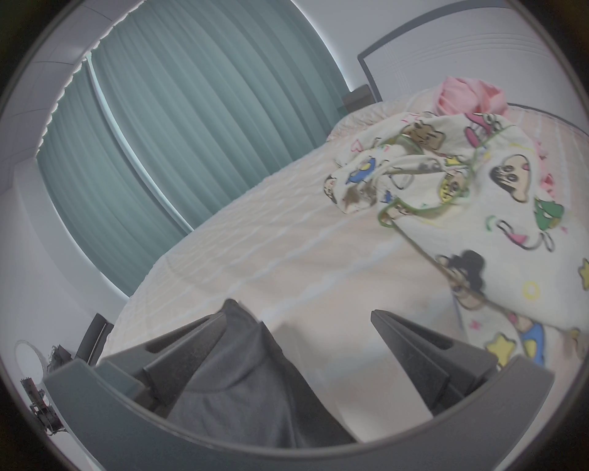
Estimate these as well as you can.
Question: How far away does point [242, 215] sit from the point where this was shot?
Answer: Estimated at 52.6 cm.

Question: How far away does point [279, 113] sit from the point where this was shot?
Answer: Estimated at 102.8 cm.

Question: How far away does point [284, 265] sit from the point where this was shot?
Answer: Estimated at 21.1 cm.

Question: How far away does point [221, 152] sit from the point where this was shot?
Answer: Estimated at 107.2 cm.

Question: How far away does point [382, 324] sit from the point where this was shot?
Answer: Estimated at 7.6 cm.

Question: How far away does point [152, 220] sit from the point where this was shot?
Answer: Estimated at 117.2 cm.

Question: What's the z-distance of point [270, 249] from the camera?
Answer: Close to 26.2 cm.

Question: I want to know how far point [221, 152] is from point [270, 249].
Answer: Around 116.4 cm, point to point.

